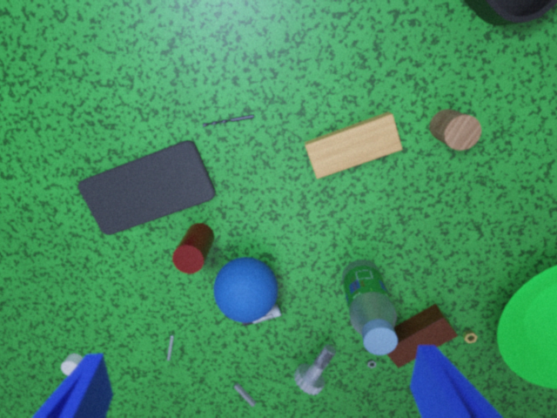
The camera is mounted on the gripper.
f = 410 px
1. Estimate the camera's range to the battery at (271, 314).
About 49.7 centimetres.
2. How far does the camera sit from the block at (353, 144)?
About 41.8 centimetres.
3. Give the depth of the ball at (245, 289) relative to the camera.
About 42.6 centimetres.
